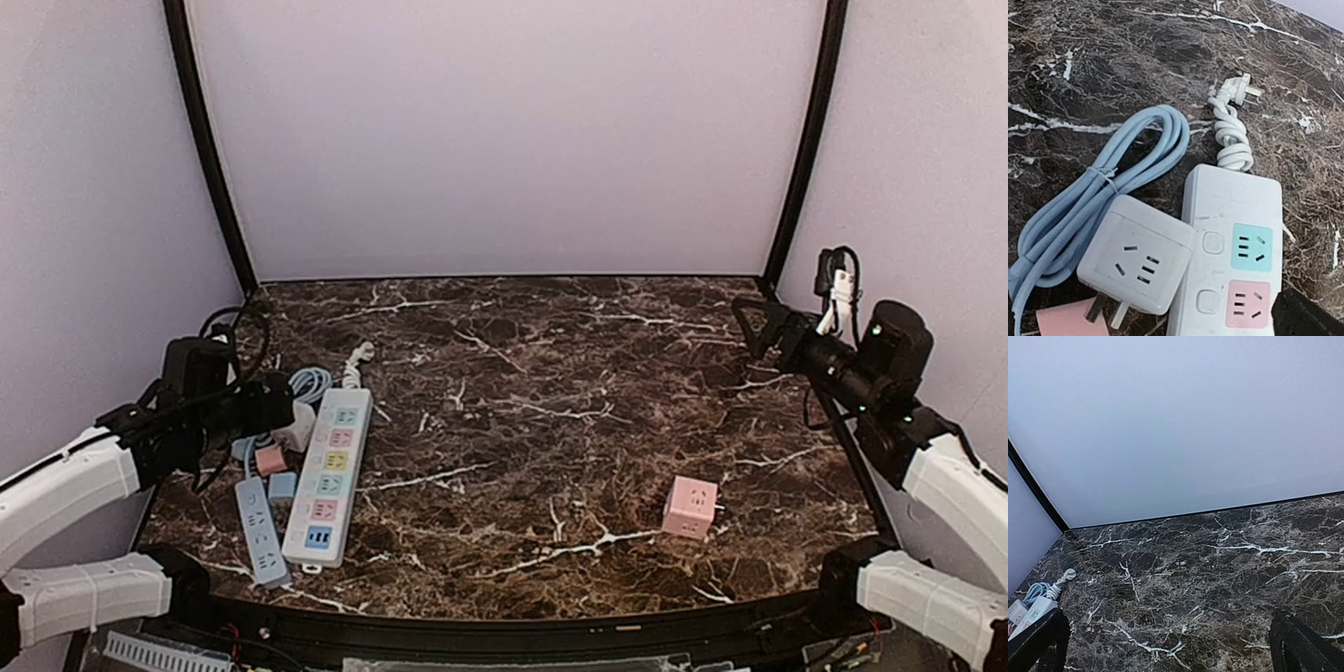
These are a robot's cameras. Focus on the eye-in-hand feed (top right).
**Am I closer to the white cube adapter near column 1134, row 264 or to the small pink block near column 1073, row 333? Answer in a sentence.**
The hand is nearer to either the white cube adapter near column 1134, row 264 or the small pink block near column 1073, row 333, and that one is the white cube adapter.

